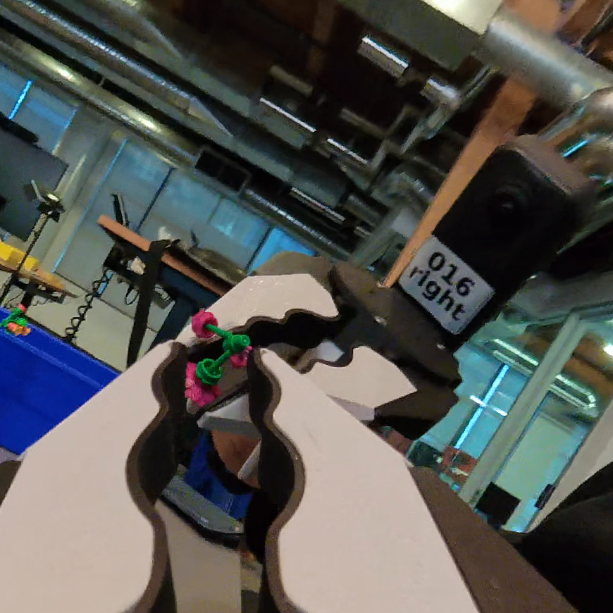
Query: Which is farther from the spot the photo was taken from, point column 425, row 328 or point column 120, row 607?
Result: Point column 425, row 328
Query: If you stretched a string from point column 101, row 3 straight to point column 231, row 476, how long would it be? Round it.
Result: 549 cm
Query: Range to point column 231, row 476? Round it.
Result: 27 cm
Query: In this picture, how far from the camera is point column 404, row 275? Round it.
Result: 29 cm
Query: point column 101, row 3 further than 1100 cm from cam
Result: No
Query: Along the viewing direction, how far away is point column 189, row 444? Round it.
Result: 160 cm
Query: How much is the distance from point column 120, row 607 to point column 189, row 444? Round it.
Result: 162 cm
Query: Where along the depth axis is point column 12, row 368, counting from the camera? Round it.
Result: 51 cm
